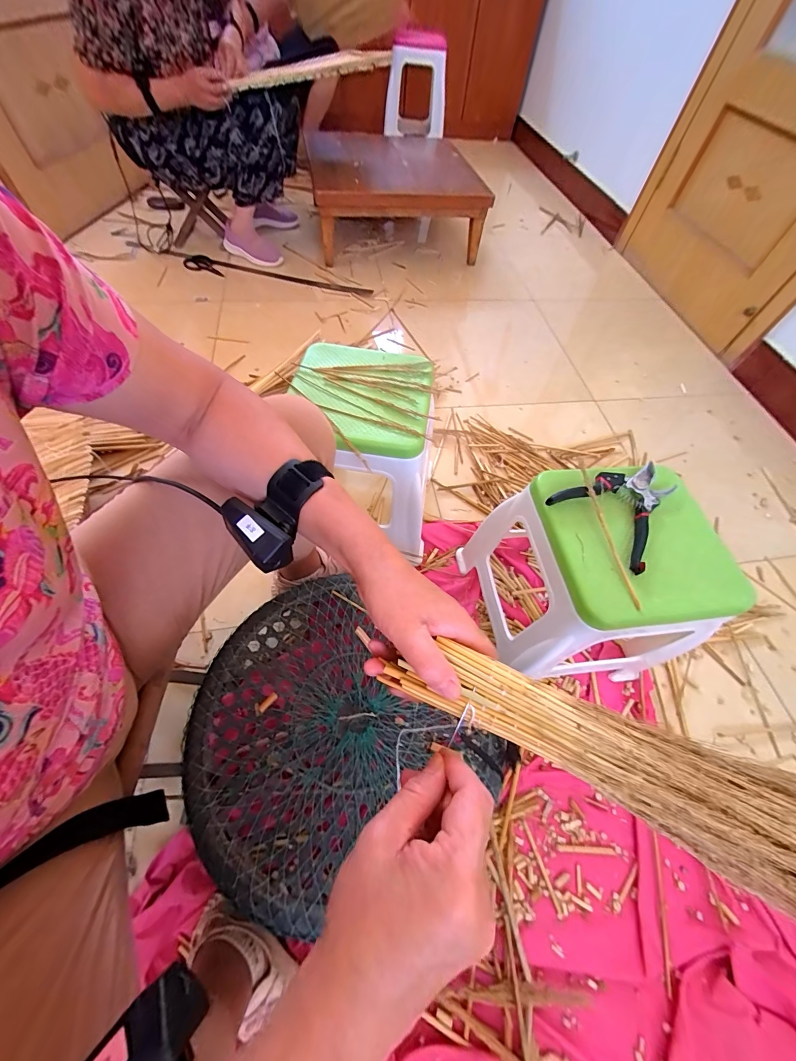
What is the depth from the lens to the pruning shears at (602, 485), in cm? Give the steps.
Edges: (548, 496), (643, 572)
Real span across the view ≈ 17.1 cm
Span in pixels = √((643 - 548)² + (572 - 496)²) = 122 px
Focal length ≈ 360 px
Distance from the camera = focal length · real span / span in pixels = 360 · 17.1 / 122 = 50.5 cm
